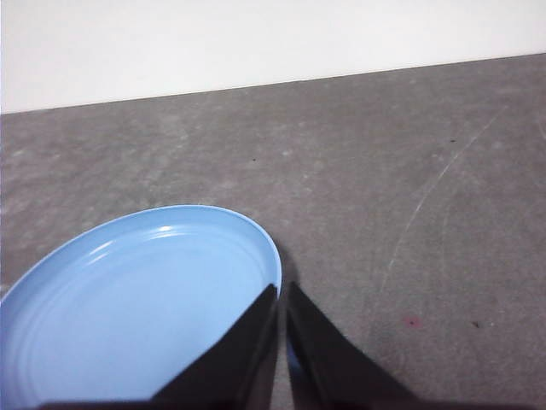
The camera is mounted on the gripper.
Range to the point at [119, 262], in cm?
Roughly 33.2 cm.
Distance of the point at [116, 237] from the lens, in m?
It's about 0.345 m away.
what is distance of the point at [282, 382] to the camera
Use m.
About 0.222 m from the camera.
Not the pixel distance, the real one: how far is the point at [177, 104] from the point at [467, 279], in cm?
It comes to 55.2 cm.
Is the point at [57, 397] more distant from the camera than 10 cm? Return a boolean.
true
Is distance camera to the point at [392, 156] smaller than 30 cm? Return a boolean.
false
